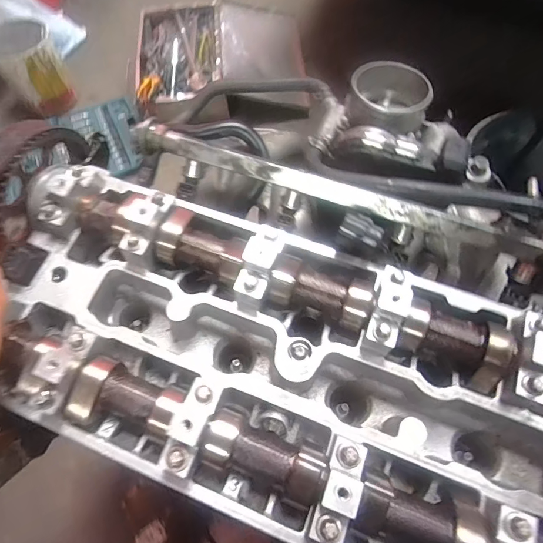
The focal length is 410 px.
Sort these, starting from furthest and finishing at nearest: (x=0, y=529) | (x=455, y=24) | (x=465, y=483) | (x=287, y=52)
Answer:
1. (x=287, y=52)
2. (x=455, y=24)
3. (x=0, y=529)
4. (x=465, y=483)

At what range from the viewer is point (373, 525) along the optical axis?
0.246 metres

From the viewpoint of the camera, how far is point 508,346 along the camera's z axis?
276 mm

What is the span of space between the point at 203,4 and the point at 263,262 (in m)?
1.231

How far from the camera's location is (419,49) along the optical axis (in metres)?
1.210

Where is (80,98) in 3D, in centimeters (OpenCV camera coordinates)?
(-58.3, -52.7, 118.7)

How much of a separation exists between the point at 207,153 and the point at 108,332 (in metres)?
0.166

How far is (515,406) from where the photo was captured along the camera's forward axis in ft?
0.902

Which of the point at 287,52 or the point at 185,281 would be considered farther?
the point at 287,52

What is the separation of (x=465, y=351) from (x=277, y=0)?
1586 mm

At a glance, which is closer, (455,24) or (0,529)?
(0,529)

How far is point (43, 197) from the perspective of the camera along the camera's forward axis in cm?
30.9

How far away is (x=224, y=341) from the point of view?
1.072 ft

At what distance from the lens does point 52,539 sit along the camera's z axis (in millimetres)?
721

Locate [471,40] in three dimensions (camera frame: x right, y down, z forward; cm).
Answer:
(49.9, -58.2, 102.1)

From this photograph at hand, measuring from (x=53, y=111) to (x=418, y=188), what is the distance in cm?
120.5

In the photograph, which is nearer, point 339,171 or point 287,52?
point 339,171

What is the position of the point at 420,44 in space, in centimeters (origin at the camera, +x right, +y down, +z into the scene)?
(44.2, -67.9, 120.6)

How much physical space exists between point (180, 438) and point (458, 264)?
0.901 feet

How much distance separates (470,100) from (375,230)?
1020 mm

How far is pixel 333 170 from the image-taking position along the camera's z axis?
353 millimetres

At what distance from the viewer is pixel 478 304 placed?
0.301 meters

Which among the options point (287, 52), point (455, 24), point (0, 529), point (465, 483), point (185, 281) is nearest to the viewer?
point (465, 483)
